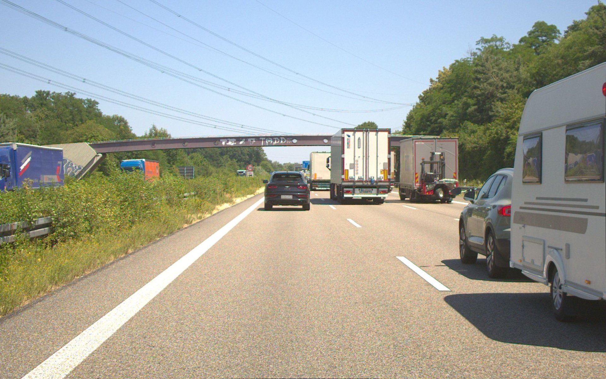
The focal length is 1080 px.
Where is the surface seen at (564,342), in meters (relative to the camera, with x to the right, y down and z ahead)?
(2.44, 1.44, 9.99)

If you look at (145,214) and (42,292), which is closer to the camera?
(42,292)

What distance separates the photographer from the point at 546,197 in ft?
39.4

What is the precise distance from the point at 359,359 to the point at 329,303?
3823 mm

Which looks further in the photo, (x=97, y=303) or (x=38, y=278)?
(x=38, y=278)

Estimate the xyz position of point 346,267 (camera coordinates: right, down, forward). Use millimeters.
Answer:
(757, 1340, 17927)

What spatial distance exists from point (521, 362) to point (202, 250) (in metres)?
13.2

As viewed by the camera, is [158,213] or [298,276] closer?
[298,276]

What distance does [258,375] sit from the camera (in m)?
8.24

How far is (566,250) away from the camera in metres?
11.1

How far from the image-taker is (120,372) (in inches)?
329

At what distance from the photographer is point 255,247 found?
22733 millimetres

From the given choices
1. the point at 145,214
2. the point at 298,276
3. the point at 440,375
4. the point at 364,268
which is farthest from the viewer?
the point at 145,214

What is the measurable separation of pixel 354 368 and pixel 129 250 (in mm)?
12158

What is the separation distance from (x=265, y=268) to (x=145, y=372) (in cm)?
930

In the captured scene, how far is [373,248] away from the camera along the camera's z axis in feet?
73.7

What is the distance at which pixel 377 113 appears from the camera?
183 feet

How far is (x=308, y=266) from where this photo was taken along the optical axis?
710 inches

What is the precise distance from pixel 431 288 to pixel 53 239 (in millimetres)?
7840

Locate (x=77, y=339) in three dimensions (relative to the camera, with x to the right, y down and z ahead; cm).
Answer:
(-206, 141, 999)

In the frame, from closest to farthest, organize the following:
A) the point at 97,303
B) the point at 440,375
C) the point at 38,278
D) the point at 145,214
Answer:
the point at 440,375 < the point at 97,303 < the point at 38,278 < the point at 145,214

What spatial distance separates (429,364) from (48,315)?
16.0 ft

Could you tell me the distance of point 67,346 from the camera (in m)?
9.48
